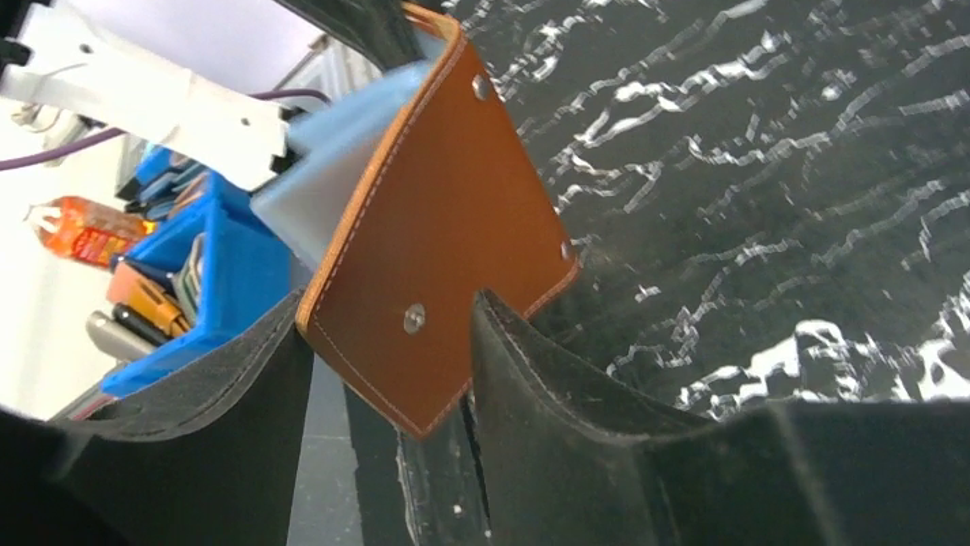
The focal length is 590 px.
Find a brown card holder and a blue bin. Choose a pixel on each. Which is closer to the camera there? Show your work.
Brown card holder: pixel (450, 232), depth ~ 15.9 cm
Blue bin: pixel (242, 252), depth ~ 62.2 cm
Comparison: 15.9 < 62.2
Closer to the camera: brown card holder
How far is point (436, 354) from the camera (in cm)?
16.2
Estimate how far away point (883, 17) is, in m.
0.35
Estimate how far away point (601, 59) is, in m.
0.48
